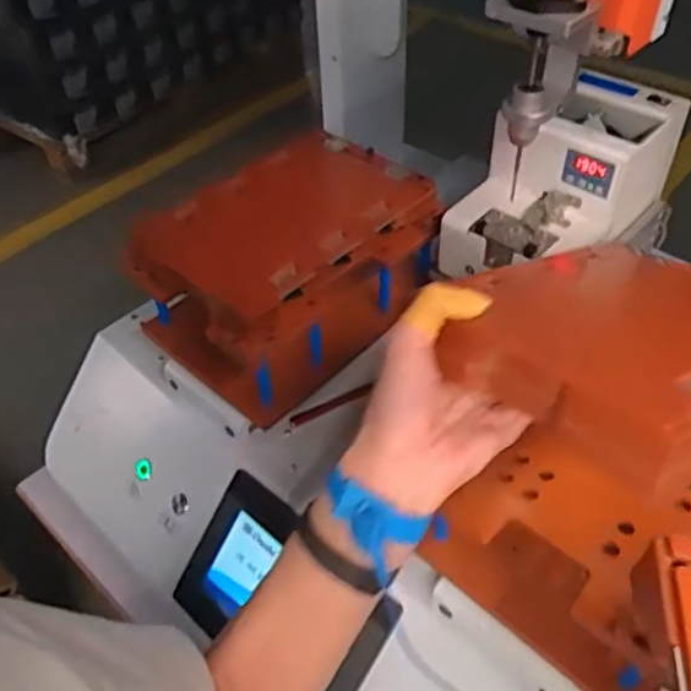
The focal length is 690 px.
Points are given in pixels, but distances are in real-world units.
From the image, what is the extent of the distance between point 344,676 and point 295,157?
480 mm

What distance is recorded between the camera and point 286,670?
0.435m

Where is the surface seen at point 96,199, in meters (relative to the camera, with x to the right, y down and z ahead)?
(-0.774, -0.455, 2.128)

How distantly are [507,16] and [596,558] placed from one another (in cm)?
36.4

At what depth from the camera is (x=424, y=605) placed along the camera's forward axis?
55.9 centimetres

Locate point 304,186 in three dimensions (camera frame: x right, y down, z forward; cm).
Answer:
(-4.0, -15.6, 67.1)

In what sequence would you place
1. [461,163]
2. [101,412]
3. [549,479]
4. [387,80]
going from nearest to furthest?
[549,479] < [101,412] < [387,80] < [461,163]

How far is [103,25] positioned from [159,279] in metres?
1.655

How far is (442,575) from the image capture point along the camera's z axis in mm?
542

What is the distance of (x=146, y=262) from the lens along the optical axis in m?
0.622

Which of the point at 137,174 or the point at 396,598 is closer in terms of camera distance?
the point at 396,598

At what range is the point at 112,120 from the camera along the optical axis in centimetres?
215.0

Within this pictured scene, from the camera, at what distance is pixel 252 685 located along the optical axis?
44.0 cm

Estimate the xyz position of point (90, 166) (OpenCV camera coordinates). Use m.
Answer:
(-0.794, -0.558, 2.125)

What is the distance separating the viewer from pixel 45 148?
2.149 m

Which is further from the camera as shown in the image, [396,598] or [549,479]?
[396,598]

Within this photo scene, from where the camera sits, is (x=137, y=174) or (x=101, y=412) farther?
(x=137, y=174)

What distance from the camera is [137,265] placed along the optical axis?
625mm

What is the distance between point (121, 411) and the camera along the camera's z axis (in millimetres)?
762

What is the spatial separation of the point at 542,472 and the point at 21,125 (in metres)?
2.214

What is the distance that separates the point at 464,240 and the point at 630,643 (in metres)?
0.348

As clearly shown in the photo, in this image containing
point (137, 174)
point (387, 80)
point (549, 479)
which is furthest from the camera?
point (137, 174)

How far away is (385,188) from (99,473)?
16.81 inches
